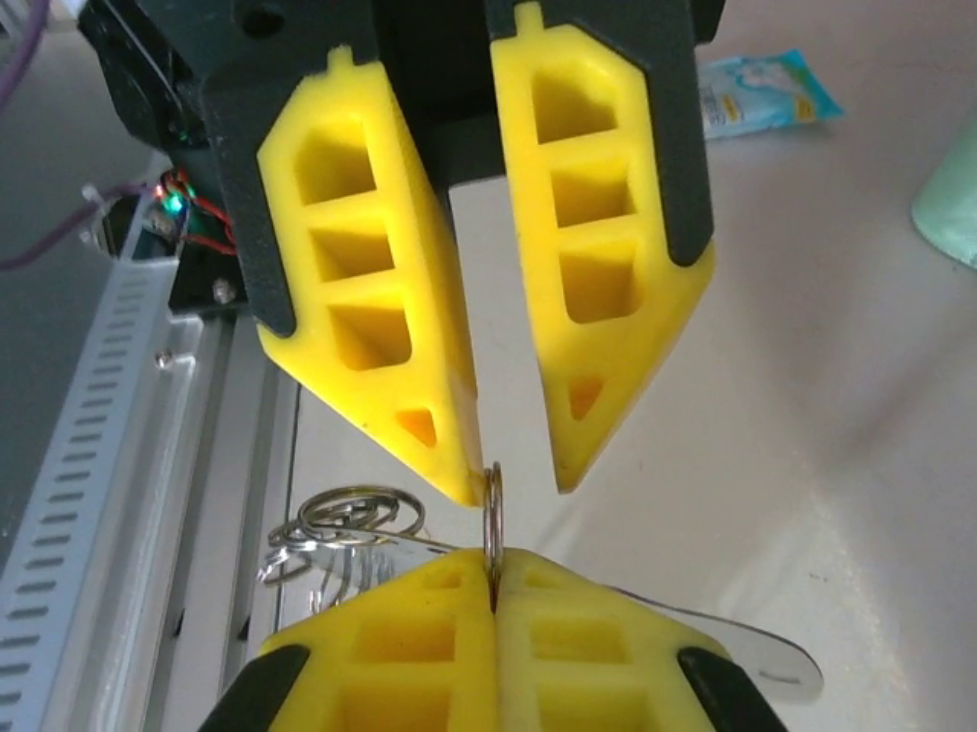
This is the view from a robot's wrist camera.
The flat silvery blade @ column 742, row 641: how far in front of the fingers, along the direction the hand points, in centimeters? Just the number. 9.3
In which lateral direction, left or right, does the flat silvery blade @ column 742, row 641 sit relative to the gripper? right
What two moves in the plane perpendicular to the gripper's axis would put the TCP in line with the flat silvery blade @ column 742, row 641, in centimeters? right by 9.9, then down by 13.1
